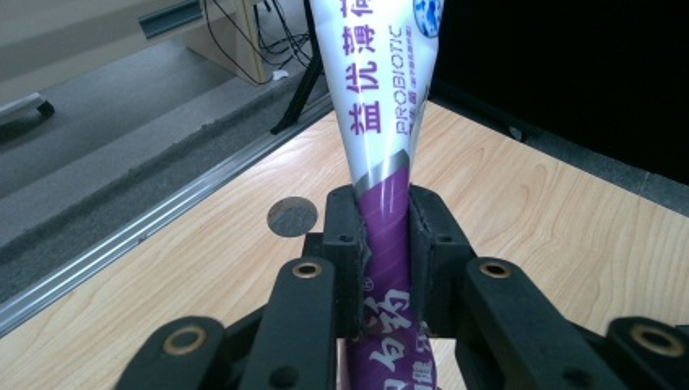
- Guess how far the surface at 462,290 is from the lens. Answer in m.
- Roughly 0.075 metres
- What is the true 3D distance from the surface at 179,62 to the surface at 589,238? Answer in m.
- Roughly 1.855 metres
- which one is more distant the surface at 486,374 or the surface at 589,238
- The surface at 589,238
- nearer the camera? the surface at 259,60 or the surface at 545,280
- The surface at 545,280
- Any idea how far the surface at 259,60 is from the surface at 486,374? Answer in m.
- Roughly 1.591 metres
- Estimate the distance that separates the surface at 23,346 and the surface at 545,280. Answer in m.
- Roughly 0.419 metres
